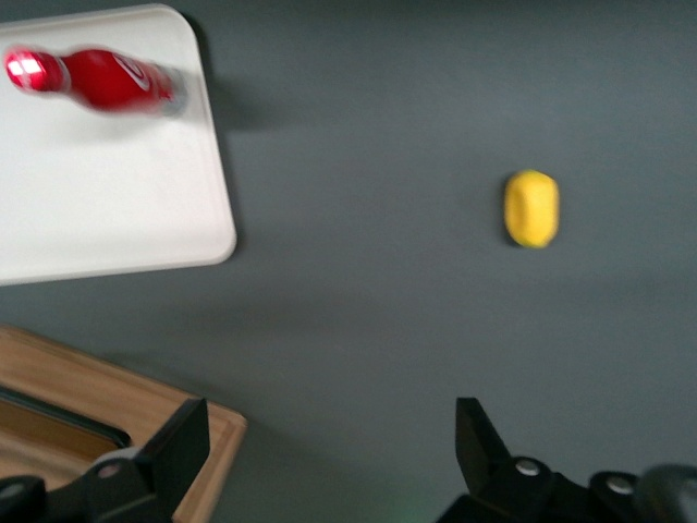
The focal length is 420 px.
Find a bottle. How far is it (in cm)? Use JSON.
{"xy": [105, 81], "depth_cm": 32.3}
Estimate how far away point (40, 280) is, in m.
0.509
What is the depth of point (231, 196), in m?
0.473
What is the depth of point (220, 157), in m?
0.460
